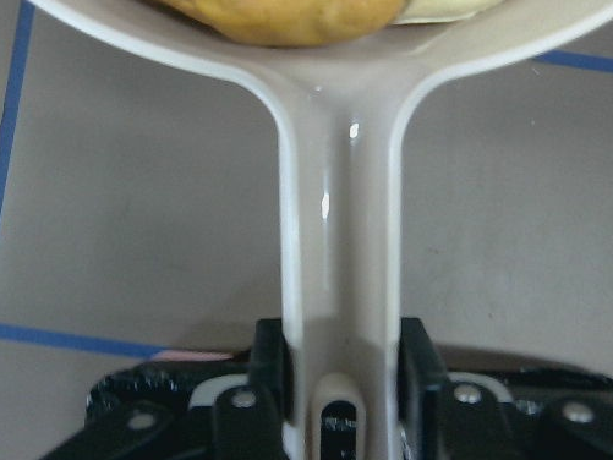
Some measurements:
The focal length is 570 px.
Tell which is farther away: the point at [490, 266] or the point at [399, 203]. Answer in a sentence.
The point at [490, 266] is the farther one.
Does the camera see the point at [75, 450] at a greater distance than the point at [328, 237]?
No
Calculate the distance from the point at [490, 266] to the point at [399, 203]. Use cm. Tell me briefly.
Roughly 28.5 centimetres.
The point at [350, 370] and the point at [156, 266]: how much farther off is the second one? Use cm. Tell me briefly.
by 24.2 centimetres
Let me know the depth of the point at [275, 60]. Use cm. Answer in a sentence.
The camera is 16.0 centimetres from the point at [275, 60].
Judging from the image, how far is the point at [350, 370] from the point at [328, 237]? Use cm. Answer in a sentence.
It's about 3.5 centimetres.
